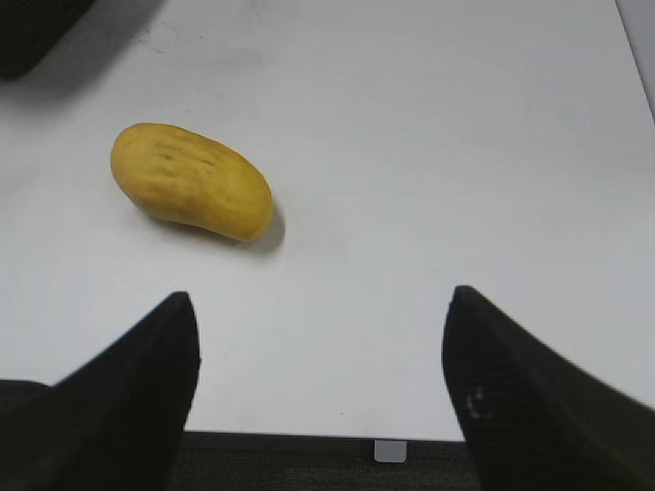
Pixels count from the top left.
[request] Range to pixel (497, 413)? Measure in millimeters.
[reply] roughly 92 millimeters
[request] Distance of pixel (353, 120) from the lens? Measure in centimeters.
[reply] roughly 39.8 centimeters
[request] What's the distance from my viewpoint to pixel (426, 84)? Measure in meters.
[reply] roughly 0.419 meters
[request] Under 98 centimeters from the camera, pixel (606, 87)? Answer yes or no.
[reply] yes
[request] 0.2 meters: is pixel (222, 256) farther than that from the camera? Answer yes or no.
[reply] yes
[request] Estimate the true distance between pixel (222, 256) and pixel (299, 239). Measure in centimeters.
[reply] roughly 5.3 centimeters
